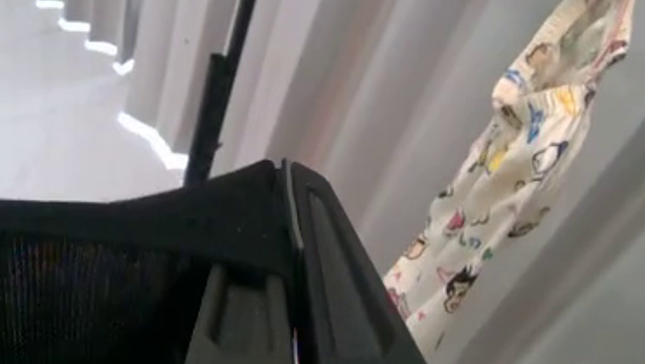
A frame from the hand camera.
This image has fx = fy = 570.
Question: Depth estimate for pixel (132, 133), please. I need it in m. A rough figure will do.
Answer: 1.7

Question: Which of pixel (7, 164) and pixel (70, 105) is at the front, depth-wise?
Answer: pixel (7, 164)

Question: Can you tell me whether pixel (585, 44) or pixel (56, 49) is closer to the camera?
Answer: pixel (585, 44)

Question: For this image, determine the depth of pixel (6, 40). I need it in m. A rough figure will do.
Answer: 1.9

Question: Along the viewing direction, how far away is pixel (115, 39) in m? A rough figure will do.
Answer: 2.0

Question: How far is pixel (7, 164) to pixel (6, 40) in m? A rough figure will do.
Answer: 0.7

